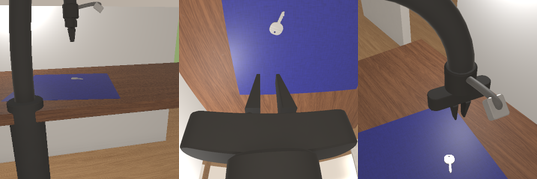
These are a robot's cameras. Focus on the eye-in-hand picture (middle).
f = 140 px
**Question:** Operator check: the key left or right of TCP?
a) right
b) left
**Answer:** a)

**Question:** How far forward along the tool axis does the key sit relative to the gripper's fingertips?
a) 0.148 metres
b) 0.552 metres
c) 0.286 metres
d) 0.077 metres
**Answer:** a)

